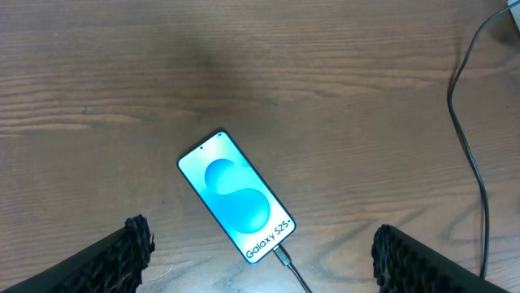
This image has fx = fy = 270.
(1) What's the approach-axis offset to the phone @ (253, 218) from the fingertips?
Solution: About 17.8 cm
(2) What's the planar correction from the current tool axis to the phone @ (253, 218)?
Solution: Left: 1.0 cm, down: 14.6 cm
